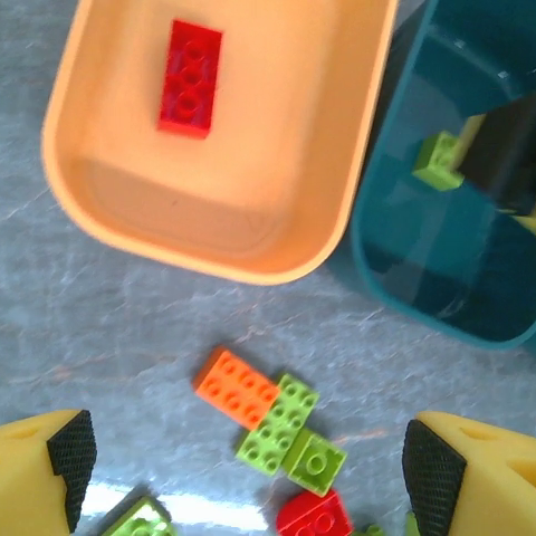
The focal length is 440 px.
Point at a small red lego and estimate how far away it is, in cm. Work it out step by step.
Location: (193, 55)
Edges: (183, 133), (198, 26)
Apparent span = √((198 - 183)² + (133 - 26)²) = 108 px
True span ≈ 6.5 cm
Depth = focal length × true span / apparent span = 440 × 6.5 / 108 = 26.5 cm
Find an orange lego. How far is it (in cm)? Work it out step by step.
Location: (242, 393)
Edges: (204, 366), (268, 410)
Apparent span = √((268 - 204)² + (410 - 366)²) = 78 px
True span ≈ 5.1 cm
Depth = focal length × true span / apparent span = 440 × 5.1 / 78 = 28.8 cm
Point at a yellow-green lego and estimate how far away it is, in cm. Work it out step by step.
Location: (433, 168)
Edges: (434, 135), (439, 190)
Apparent span = √((439 - 434)² + (190 - 135)²) = 55 px
True span ≈ 4.3 cm
Depth = focal length × true span / apparent span = 440 × 4.3 / 55 = 34.4 cm
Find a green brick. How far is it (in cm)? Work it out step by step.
Location: (312, 463)
Edges: (300, 484), (327, 440)
Apparent span = √((327 - 300)² + (484 - 440)²) = 52 px
True span ≈ 3.3 cm
Depth = focal length × true span / apparent span = 440 × 3.3 / 52 = 27.9 cm
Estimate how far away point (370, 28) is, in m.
0.28
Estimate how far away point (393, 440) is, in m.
0.34
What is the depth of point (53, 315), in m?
0.26
